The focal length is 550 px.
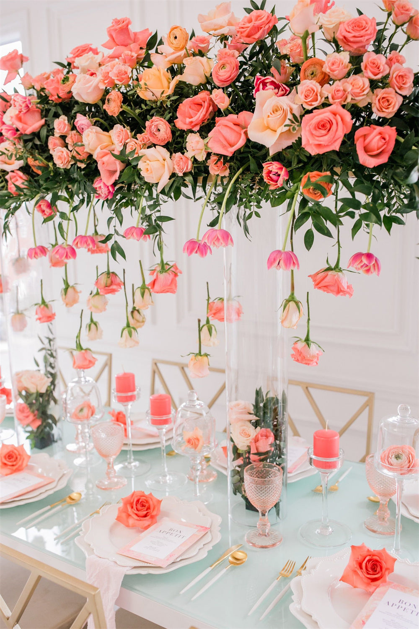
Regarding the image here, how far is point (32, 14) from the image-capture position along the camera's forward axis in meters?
3.43

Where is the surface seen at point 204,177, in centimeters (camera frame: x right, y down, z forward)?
(-1, -33, 132)

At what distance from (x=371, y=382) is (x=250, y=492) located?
147 centimetres

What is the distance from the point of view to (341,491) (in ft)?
5.06

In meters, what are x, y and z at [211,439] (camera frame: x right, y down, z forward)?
(0.01, 0.34, 1.50)

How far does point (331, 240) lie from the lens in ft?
8.58

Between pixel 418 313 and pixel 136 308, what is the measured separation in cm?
142

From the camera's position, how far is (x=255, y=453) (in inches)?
52.8

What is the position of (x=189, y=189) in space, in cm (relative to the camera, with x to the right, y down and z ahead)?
(-10, -64, 281)

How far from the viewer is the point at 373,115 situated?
1203 millimetres

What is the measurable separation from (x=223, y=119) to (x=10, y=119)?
76cm

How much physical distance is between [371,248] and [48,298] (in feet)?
4.61

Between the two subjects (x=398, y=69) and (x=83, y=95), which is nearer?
(x=398, y=69)

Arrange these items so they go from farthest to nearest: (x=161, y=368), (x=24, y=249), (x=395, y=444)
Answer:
(x=161, y=368) > (x=24, y=249) > (x=395, y=444)

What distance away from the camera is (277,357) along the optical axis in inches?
52.7

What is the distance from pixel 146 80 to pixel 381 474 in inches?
41.7

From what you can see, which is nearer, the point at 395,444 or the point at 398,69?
the point at 398,69

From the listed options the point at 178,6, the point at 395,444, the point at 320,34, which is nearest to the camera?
the point at 395,444

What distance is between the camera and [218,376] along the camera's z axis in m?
3.09

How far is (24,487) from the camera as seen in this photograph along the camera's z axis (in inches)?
60.8

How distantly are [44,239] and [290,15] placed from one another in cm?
111

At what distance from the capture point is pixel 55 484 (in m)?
1.58
